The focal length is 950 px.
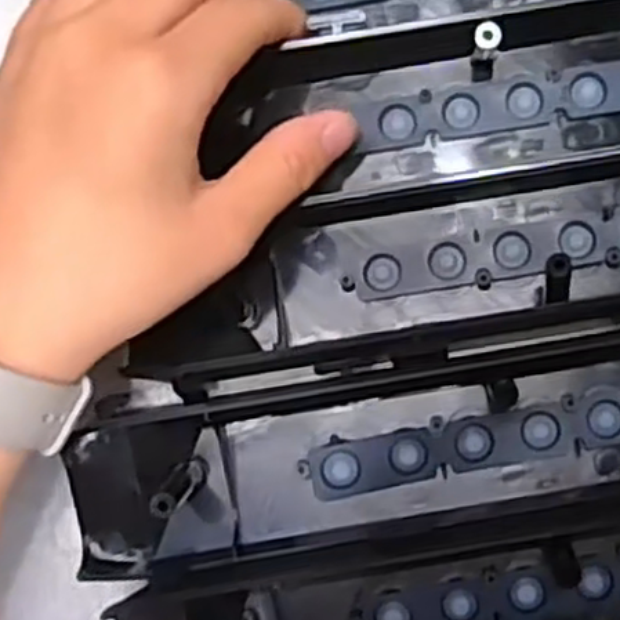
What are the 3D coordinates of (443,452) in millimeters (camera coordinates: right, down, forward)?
(44, 46, 303)

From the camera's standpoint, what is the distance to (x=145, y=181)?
262 millimetres

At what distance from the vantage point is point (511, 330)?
29.0cm

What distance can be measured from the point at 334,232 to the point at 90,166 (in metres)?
0.090

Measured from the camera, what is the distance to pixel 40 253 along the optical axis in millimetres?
261

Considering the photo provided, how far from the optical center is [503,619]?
0.970 feet

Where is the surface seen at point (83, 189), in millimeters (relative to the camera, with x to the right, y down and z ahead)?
(-57, -31, 259)

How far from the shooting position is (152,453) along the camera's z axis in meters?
0.318

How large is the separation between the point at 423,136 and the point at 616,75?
2.71 inches

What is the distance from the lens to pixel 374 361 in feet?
0.964

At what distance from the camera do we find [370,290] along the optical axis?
12.50 inches

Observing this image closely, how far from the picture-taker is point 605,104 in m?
0.312

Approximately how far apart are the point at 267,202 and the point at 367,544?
0.113 metres

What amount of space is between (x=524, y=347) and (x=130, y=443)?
13.0 centimetres

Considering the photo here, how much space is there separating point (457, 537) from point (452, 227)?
0.336 ft

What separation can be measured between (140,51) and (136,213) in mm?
42

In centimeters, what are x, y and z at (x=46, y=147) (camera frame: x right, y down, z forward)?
(-6.6, -4.2, 26.1)

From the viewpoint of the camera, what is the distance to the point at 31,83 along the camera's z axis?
267 mm
